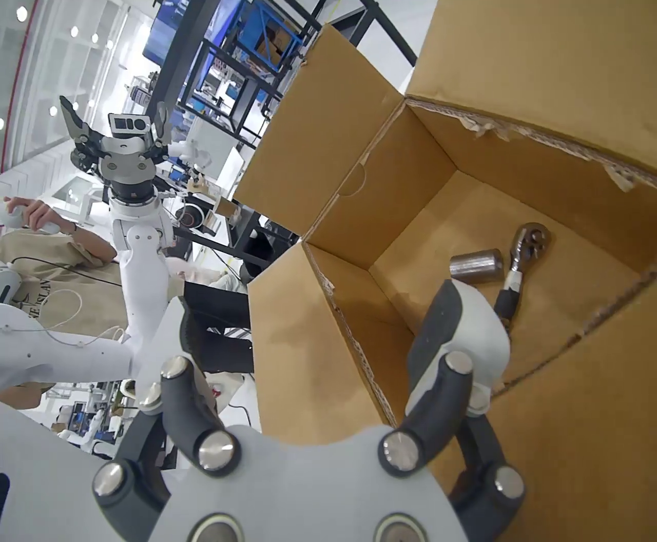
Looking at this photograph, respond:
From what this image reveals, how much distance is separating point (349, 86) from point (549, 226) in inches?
11.27

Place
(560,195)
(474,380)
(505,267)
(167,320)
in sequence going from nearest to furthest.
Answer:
(474,380)
(167,320)
(560,195)
(505,267)

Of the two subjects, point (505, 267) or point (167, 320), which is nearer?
point (167, 320)

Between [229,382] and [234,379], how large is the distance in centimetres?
3.2

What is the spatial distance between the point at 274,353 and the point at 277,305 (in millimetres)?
69

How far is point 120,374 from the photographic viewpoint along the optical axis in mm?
467

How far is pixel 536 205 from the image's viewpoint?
275mm

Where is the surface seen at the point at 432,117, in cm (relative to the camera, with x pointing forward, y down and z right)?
(27.7, -17.8, 12.8)

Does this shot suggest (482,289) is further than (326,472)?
Yes

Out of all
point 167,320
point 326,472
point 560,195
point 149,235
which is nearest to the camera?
point 326,472

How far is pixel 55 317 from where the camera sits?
0.607 m

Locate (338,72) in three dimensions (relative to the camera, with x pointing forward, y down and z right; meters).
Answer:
(0.273, -0.228, 0.018)

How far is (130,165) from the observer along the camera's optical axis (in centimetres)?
35.5

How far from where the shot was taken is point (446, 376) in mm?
68

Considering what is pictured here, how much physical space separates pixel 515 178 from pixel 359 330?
24.0 cm

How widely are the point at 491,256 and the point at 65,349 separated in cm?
65.9

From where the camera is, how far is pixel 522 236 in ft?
0.896

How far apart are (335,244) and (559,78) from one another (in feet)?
1.027

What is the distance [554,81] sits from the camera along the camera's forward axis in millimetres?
150

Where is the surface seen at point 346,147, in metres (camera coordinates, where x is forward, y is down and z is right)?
(0.327, -0.164, 0.031)

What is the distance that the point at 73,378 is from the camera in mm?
401

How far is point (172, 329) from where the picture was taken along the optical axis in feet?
0.303
